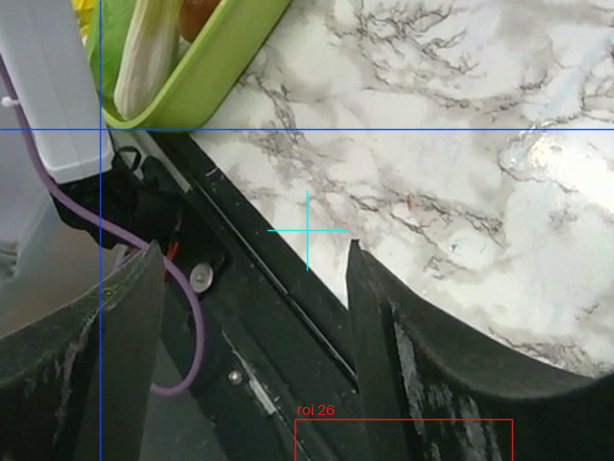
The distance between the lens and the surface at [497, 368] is 7.8 cm.
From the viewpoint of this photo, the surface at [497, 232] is 38.4 cm away.
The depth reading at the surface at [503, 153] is 39.4 cm.
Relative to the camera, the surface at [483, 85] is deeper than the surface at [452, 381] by 34.4 cm.
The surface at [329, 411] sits 43.2 cm from the camera.
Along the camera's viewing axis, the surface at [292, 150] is 52.1 cm out.
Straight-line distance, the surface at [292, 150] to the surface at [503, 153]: 19.3 cm.
